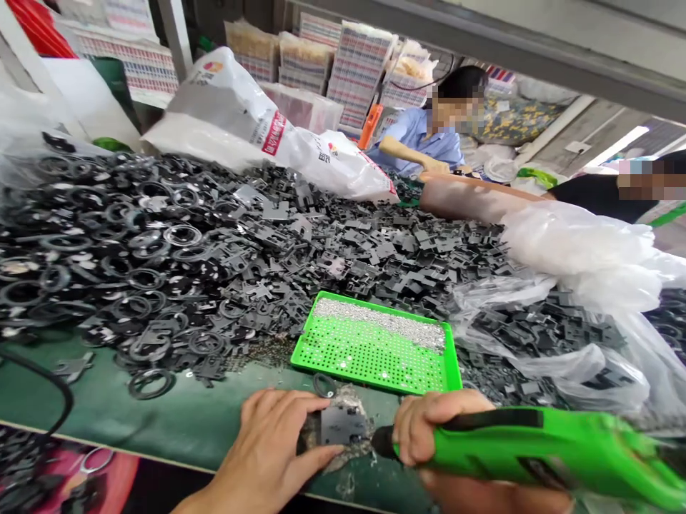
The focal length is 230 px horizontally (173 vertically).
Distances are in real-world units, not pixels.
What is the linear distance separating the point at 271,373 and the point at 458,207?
2.033ft

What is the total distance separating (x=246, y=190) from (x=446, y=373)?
539mm

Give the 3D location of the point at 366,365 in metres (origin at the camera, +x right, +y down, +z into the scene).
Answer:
(0.035, 0.213, 0.345)

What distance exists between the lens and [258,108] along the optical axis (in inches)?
19.73

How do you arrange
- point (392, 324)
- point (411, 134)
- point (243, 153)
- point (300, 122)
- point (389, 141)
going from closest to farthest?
point (392, 324), point (243, 153), point (389, 141), point (411, 134), point (300, 122)

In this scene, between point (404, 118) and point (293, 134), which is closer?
point (293, 134)

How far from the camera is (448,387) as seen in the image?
0.351 metres

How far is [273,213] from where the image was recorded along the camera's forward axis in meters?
0.362

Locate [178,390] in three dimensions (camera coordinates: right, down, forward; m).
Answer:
(-0.199, 0.214, 0.276)

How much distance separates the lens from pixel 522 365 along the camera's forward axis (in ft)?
1.299

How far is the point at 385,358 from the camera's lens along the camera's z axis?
361 mm

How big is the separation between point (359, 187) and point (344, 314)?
48.1cm

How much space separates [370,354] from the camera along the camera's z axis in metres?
0.360

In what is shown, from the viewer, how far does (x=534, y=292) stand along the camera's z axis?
40.9 centimetres

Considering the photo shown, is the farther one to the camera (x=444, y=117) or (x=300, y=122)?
(x=300, y=122)

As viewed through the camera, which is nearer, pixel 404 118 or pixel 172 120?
pixel 172 120

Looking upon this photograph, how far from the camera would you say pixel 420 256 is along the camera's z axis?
44.0 centimetres

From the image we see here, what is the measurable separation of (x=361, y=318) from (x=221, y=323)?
221mm

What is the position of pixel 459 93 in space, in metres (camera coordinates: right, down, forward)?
(0.464, -0.864, 0.878)

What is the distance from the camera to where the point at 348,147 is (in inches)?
28.92

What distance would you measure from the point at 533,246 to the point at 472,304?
0.208 m

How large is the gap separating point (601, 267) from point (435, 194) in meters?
0.385

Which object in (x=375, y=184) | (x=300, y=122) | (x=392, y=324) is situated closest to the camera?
(x=392, y=324)
